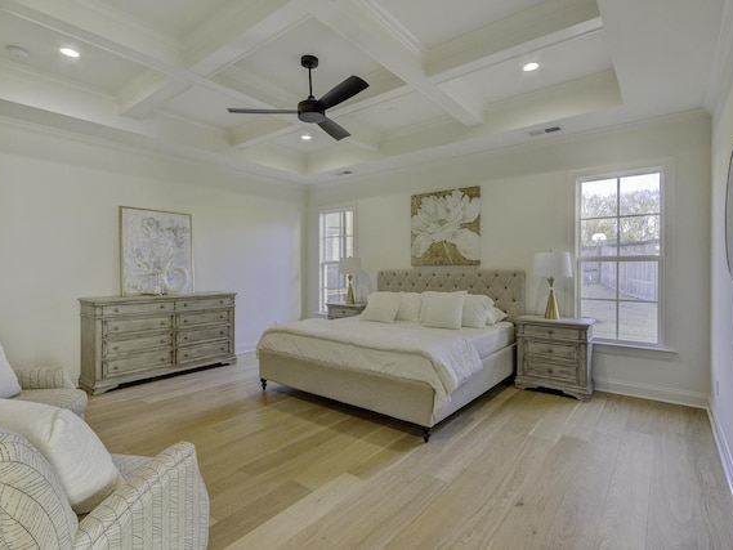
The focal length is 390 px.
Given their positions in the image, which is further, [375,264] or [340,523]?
[375,264]

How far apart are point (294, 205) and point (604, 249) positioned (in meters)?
4.67

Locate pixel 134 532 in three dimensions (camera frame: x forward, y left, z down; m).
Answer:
(1.25, 0.75, 0.83)

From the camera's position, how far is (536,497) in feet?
7.60

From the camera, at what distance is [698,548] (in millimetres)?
1918

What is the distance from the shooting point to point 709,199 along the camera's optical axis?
12.1ft

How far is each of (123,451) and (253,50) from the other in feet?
10.1

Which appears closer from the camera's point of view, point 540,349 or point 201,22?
point 201,22

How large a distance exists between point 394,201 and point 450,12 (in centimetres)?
320

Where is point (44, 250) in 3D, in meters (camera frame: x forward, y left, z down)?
(4.09, 3.41, -0.26)

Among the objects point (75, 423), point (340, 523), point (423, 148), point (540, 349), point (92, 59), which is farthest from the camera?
point (423, 148)

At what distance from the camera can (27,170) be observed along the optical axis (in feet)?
13.0

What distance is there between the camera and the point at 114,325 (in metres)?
4.18

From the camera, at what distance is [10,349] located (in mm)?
3899

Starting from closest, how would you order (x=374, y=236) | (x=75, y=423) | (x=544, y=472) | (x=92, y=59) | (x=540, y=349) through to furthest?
(x=75, y=423)
(x=544, y=472)
(x=92, y=59)
(x=540, y=349)
(x=374, y=236)

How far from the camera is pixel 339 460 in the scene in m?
2.74

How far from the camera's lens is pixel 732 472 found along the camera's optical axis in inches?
95.0

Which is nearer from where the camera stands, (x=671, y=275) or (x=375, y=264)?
(x=671, y=275)

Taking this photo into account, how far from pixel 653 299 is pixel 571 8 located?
2868 millimetres

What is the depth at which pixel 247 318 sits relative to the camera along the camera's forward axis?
19.8 feet

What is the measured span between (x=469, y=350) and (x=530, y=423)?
0.78m

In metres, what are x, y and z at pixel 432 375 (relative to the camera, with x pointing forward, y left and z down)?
(3.00, -0.50, 0.77)

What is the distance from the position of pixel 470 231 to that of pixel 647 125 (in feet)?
6.77
